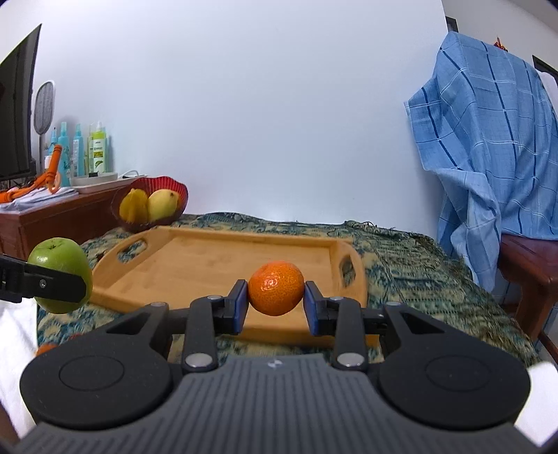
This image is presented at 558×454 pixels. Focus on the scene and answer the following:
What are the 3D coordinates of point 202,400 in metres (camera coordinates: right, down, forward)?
(-0.015, 0.036, 0.042)

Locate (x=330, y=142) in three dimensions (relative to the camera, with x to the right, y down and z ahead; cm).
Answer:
(16.1, -23.8, 73.6)

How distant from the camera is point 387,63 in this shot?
0.638 metres

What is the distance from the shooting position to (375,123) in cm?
69.8

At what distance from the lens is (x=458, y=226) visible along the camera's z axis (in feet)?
2.102

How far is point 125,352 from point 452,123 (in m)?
0.839

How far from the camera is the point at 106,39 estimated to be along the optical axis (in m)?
0.742

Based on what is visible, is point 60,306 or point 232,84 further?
point 232,84

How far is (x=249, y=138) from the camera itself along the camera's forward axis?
2.531 ft

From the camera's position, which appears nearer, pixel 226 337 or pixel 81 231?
pixel 226 337

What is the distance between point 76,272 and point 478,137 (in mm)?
779

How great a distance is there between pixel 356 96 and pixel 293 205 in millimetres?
390

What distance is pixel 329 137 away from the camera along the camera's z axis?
2.403 feet

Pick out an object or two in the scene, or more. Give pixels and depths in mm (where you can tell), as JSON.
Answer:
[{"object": "white towel", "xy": [17, 335]}, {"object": "small orange mandarin", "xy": [276, 288], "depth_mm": 132}]

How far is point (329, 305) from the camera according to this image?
103 millimetres

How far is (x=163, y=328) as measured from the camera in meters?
0.077

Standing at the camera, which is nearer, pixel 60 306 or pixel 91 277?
pixel 60 306

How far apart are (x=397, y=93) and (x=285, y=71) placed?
13.84 inches
